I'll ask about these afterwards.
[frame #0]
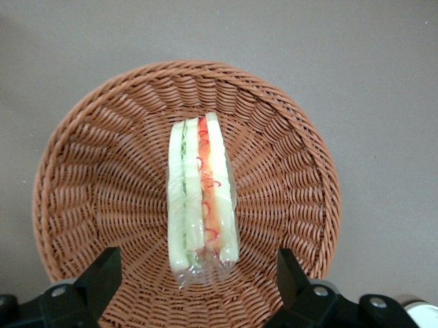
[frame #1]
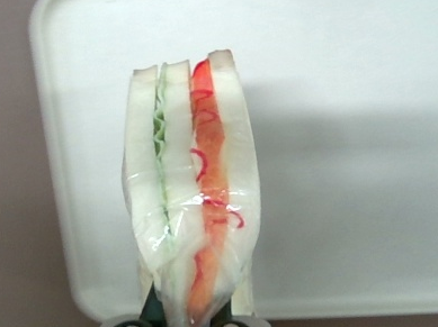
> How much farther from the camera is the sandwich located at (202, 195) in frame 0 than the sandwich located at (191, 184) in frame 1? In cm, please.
5.9cm
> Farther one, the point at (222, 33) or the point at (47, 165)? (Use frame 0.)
The point at (222, 33)
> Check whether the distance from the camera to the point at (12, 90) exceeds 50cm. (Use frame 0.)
No
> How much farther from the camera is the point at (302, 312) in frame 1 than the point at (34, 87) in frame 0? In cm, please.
7.7cm
